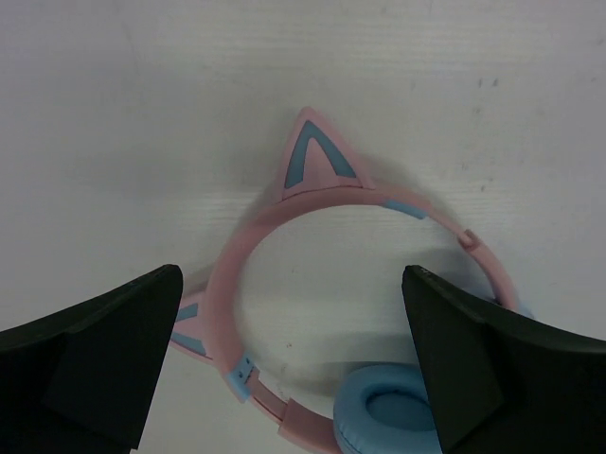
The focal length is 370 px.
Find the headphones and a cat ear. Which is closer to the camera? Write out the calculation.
Headphones: at (382, 413), depth ≈ 22.9 cm
Cat ear: at (318, 161), depth ≈ 18.8 cm
Comparison: 18.8 < 22.9
Closer: cat ear
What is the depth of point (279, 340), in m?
0.263
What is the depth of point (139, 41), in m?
0.192
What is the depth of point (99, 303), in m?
0.103
